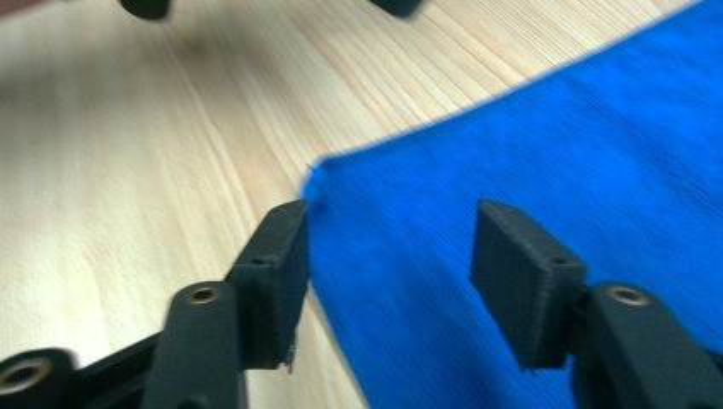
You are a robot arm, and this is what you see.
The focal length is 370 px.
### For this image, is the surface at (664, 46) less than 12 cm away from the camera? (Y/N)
N.

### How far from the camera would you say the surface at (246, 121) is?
Looks like 18.0 cm.

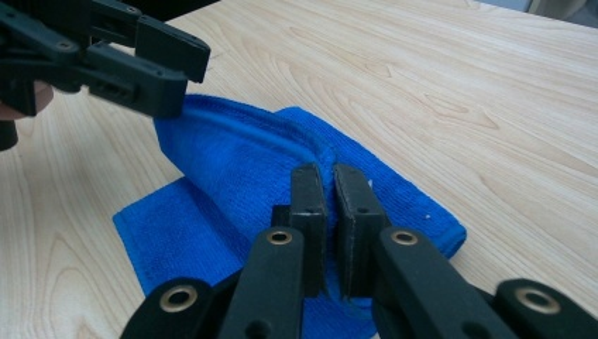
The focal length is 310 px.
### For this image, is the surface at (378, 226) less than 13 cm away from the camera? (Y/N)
Y.

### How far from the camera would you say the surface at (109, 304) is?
Looks like 16.8 cm.

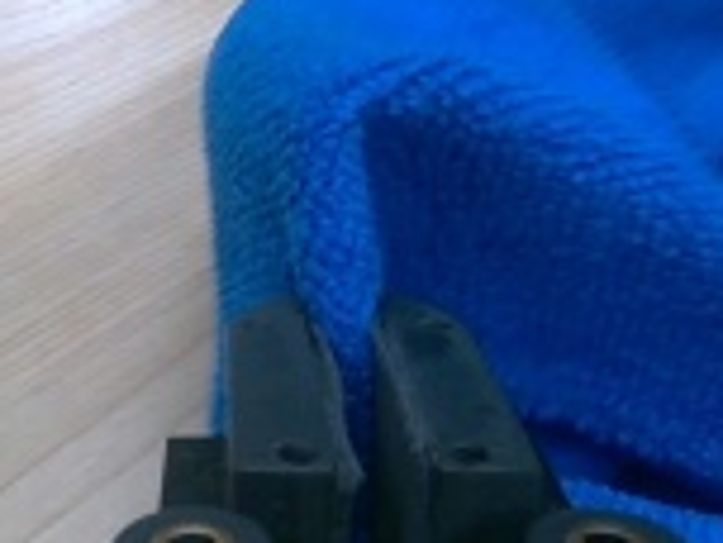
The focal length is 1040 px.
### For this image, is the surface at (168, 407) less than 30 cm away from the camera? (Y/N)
Y.

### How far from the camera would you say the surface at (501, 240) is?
Looks like 12.5 cm.

